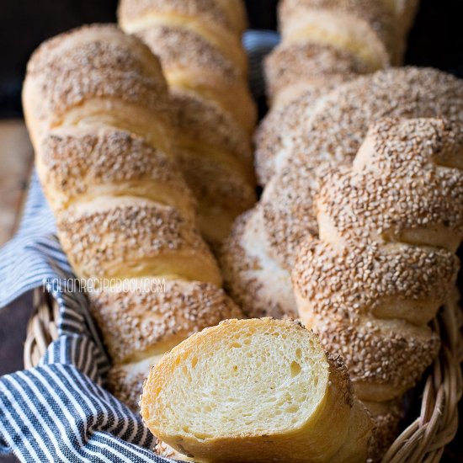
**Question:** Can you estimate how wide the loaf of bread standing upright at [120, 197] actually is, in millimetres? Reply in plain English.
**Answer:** The breadth of the loaf of bread standing upright at [120, 197] is about 69 millimetres.

